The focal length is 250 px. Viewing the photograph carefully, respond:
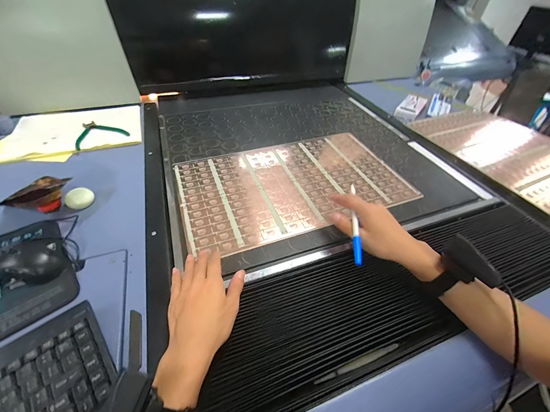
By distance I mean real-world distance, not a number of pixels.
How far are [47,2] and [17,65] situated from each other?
0.662 feet

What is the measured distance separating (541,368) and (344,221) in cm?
29.4

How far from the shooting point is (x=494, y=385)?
33.0cm

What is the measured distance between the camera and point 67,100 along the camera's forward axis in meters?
0.815

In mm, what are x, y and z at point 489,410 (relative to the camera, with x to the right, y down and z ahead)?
(286, 273, 326)

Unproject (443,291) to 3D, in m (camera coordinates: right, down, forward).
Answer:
(0.241, 0.122, 0.351)

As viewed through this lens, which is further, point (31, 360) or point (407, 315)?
point (407, 315)

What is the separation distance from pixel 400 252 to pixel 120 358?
15.78 inches

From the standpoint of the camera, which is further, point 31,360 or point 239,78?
point 239,78

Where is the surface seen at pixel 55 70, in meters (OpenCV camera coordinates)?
(-0.690, -0.426, 0.779)

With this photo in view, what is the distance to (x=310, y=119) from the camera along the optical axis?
801 millimetres

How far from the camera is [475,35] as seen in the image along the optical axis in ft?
5.920

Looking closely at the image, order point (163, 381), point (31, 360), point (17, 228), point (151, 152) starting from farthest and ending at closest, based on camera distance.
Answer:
point (151, 152), point (17, 228), point (31, 360), point (163, 381)

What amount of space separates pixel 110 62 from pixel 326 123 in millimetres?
780

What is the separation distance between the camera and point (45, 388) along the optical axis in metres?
0.271

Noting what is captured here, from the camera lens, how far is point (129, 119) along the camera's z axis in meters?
0.717

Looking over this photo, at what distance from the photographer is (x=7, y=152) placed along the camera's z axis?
0.588 meters

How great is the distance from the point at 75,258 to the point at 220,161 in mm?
346

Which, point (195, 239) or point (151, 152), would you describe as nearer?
point (195, 239)

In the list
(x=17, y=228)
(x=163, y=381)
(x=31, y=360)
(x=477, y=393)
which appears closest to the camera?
(x=163, y=381)

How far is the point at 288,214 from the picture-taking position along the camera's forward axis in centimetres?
50.5

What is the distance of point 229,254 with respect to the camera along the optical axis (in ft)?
1.419

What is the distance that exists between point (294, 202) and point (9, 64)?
89.3 cm
